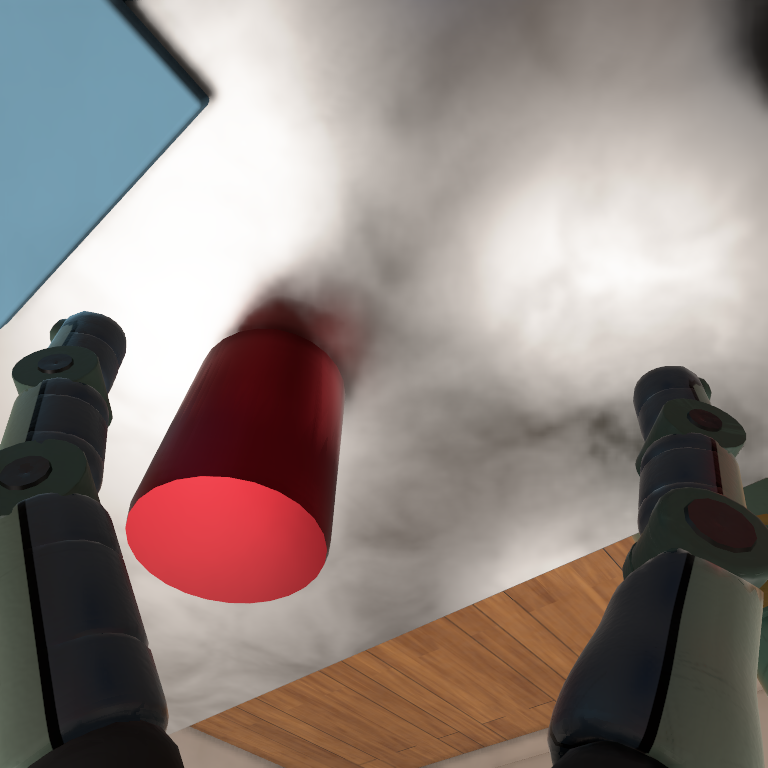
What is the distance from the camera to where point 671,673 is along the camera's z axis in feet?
0.143

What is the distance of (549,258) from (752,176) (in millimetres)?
73

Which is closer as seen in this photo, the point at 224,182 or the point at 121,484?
the point at 224,182

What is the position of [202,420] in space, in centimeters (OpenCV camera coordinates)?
(-6.0, 1.2, 17.4)

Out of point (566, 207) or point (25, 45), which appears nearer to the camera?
point (25, 45)

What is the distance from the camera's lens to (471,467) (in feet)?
0.878

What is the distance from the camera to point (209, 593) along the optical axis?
0.609 feet

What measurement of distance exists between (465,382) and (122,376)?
15.3cm

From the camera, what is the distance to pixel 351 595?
332 millimetres

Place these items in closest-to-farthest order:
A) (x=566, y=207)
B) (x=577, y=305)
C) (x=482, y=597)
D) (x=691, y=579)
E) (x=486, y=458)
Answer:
(x=691, y=579)
(x=566, y=207)
(x=577, y=305)
(x=486, y=458)
(x=482, y=597)

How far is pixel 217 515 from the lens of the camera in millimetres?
162

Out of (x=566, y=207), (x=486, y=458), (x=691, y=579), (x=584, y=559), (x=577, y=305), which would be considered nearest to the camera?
(x=691, y=579)

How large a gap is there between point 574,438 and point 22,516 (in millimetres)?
242

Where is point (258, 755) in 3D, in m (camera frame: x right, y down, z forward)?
(-0.653, 1.934, 2.745)

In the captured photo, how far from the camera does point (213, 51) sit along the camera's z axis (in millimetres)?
164

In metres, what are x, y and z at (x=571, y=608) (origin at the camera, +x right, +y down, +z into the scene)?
(0.701, 0.840, 1.972)

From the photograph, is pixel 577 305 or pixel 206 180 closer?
pixel 206 180

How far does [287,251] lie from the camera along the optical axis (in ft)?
0.662

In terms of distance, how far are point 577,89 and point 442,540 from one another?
0.228 m

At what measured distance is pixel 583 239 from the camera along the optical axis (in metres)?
0.199

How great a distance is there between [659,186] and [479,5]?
0.087 m

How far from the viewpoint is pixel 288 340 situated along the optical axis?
8.55 inches

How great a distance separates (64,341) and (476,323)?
0.545 ft
